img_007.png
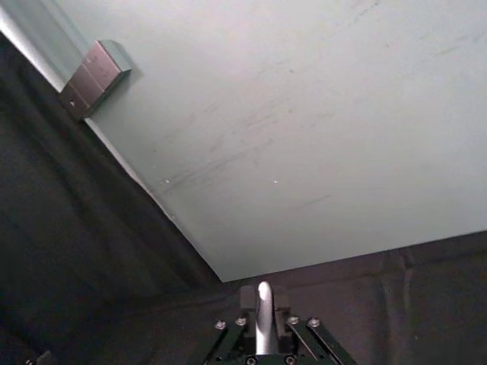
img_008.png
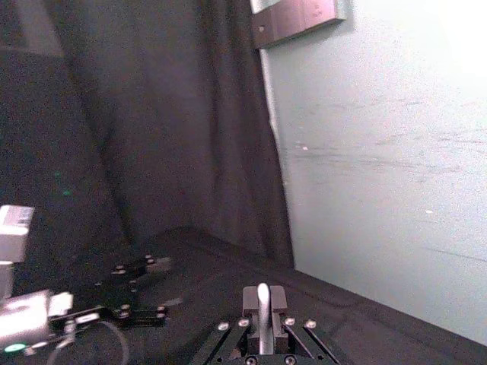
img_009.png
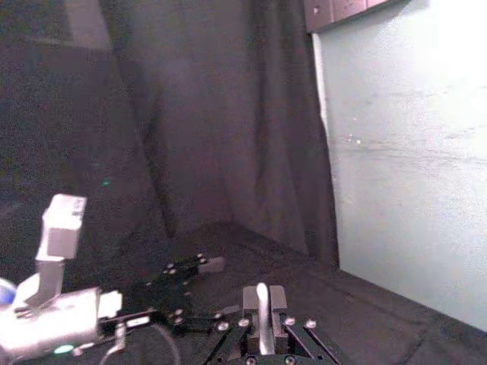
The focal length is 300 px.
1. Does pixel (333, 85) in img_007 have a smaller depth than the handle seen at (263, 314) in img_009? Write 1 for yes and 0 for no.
0
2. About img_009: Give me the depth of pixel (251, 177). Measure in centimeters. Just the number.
88.4
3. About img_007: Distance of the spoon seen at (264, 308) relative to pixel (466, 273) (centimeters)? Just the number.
27.0
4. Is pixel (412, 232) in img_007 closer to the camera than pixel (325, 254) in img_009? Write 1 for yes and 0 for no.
1
